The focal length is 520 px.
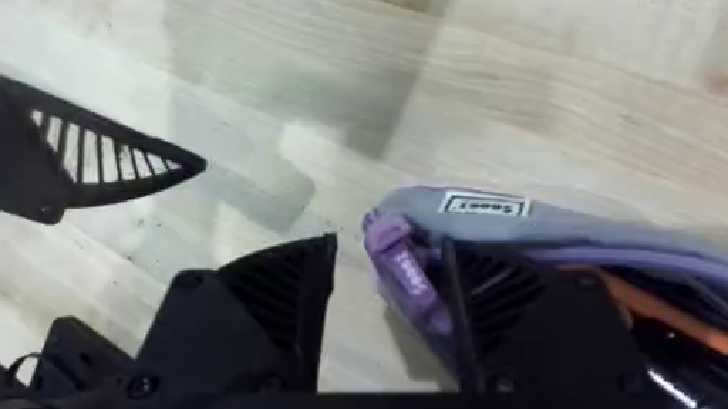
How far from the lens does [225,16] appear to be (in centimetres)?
37.1

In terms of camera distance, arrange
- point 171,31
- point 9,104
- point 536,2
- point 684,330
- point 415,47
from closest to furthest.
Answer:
point 9,104 → point 684,330 → point 536,2 → point 415,47 → point 171,31

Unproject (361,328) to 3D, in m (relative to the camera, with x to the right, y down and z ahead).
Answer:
(-0.001, 0.074, 0.310)

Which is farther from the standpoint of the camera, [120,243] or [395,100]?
[120,243]

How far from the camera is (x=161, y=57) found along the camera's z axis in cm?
39.2

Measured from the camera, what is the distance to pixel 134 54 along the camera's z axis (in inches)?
15.90

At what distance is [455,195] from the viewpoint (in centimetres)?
24.3

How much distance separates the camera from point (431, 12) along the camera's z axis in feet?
1.015

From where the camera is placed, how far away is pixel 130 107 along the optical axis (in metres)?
0.400

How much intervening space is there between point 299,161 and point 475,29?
135 millimetres

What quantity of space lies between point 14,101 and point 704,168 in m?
0.296

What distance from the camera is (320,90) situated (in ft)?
1.099

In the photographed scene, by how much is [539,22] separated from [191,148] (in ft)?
0.803

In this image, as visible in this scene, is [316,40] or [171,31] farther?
[171,31]

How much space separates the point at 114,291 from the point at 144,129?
0.400 ft

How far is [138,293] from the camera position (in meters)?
0.382

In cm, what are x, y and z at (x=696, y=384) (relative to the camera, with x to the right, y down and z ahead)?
(13.9, 7.6, 21.3)
